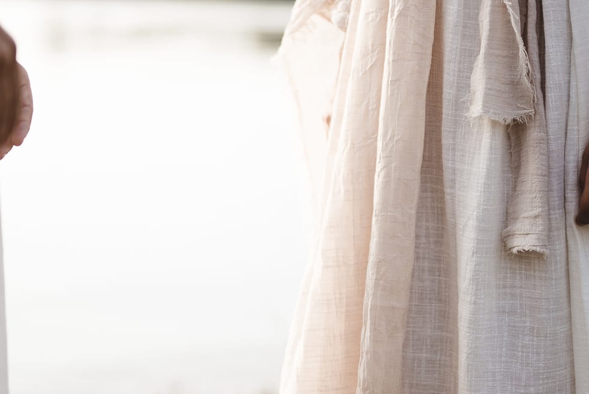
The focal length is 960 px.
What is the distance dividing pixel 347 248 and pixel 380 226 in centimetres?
10

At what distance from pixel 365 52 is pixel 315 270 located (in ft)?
1.40

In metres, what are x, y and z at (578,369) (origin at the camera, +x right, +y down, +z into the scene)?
(0.49, 0.30, 1.71)

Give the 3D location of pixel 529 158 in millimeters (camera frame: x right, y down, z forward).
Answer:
(401, -66, 1689)

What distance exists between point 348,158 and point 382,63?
0.19 metres

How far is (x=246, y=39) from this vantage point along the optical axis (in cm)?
1748

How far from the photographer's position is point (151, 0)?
2784cm

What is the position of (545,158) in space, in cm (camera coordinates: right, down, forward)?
(43, -7, 168)

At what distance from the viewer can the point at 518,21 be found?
1.69m

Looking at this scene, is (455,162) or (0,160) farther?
(455,162)

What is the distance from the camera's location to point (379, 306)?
5.71 ft

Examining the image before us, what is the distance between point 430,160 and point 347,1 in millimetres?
407

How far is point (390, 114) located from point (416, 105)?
0.05 meters

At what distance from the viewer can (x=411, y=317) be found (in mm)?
1777

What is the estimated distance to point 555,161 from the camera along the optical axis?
1.70 m

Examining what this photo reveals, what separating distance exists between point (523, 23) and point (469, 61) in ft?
0.37

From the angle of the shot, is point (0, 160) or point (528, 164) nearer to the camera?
point (0, 160)

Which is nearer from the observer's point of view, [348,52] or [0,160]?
[0,160]

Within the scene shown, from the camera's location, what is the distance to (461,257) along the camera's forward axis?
1.73m

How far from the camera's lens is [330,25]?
7.02 feet

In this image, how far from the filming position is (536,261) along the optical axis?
1703 millimetres
